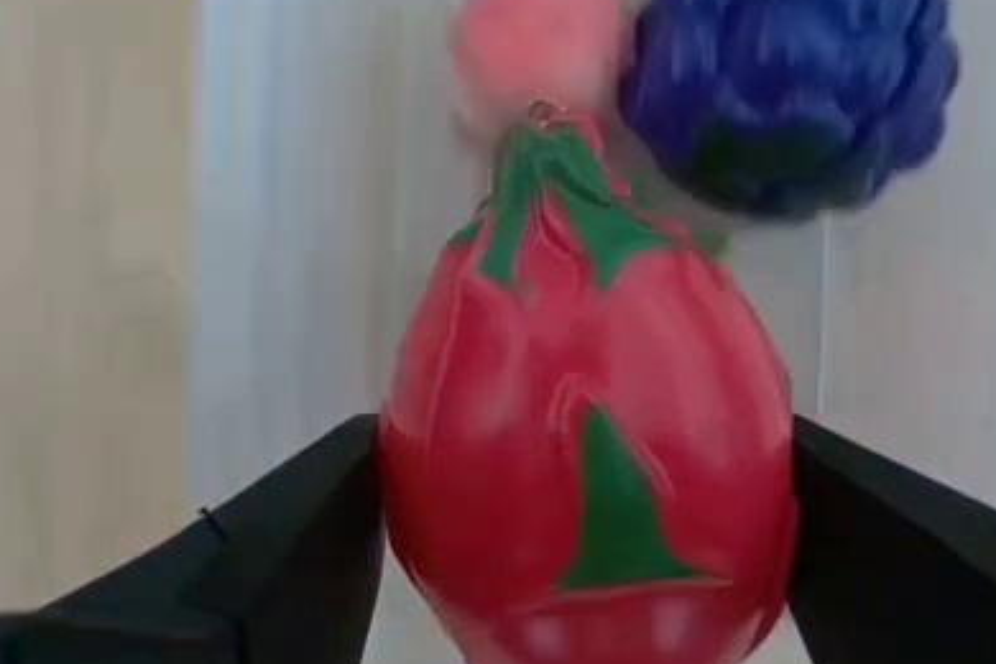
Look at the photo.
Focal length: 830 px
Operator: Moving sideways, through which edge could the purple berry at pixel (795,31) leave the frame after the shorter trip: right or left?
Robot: Right
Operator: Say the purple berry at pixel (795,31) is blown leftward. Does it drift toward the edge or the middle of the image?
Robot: The middle
